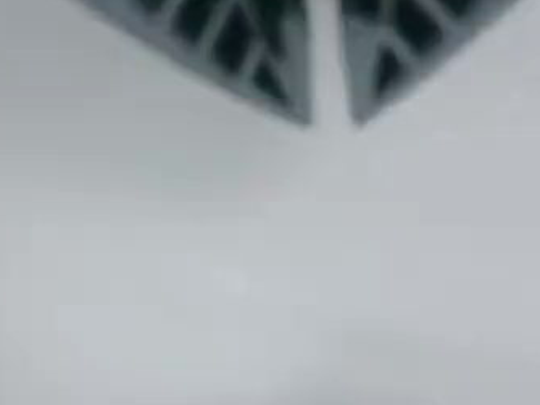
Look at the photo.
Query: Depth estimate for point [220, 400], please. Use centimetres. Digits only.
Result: 15.4
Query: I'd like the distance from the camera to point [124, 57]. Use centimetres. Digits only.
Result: 18.0
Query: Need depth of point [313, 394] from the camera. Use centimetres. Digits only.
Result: 15.5
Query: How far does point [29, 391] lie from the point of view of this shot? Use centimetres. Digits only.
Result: 15.1
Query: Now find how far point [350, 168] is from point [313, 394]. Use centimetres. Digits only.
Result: 5.2
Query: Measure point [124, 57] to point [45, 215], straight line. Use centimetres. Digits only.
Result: 4.4
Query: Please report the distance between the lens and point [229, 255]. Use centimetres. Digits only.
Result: 16.5
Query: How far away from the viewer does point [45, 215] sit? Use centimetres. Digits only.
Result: 16.5
